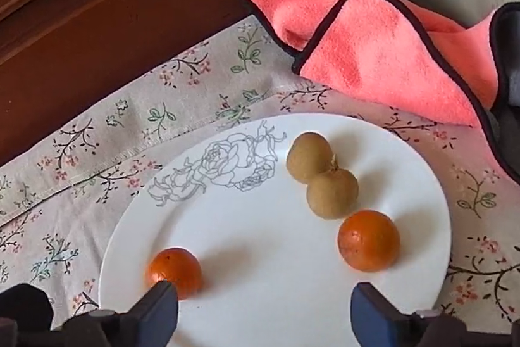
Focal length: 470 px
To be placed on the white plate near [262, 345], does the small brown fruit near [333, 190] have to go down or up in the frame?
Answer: Down.
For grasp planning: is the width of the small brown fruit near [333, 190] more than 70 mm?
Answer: No.
